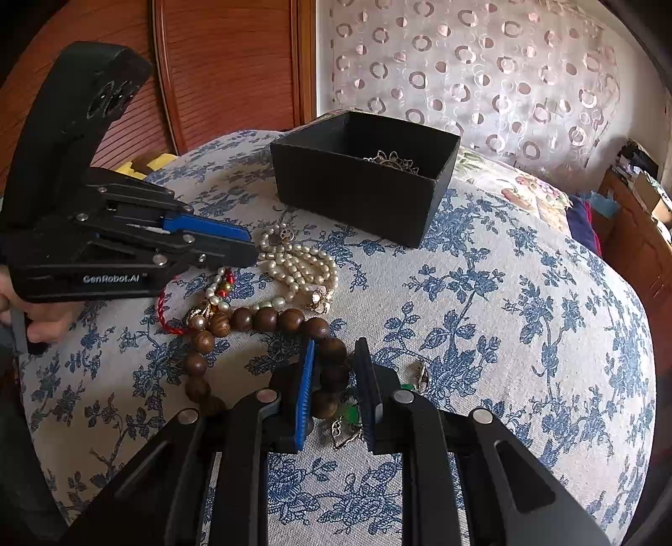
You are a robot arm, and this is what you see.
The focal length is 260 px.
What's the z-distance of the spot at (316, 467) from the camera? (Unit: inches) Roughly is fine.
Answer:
It's roughly 4 inches from the lens.
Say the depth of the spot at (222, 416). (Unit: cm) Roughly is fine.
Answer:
7 centimetres.
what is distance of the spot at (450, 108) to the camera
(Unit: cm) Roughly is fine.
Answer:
145 centimetres, roughly.
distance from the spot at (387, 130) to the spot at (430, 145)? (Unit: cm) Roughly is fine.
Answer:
About 5 centimetres apart.
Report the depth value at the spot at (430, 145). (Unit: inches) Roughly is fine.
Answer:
It's 9 inches away.
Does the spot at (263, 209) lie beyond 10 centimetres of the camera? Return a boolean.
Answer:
true
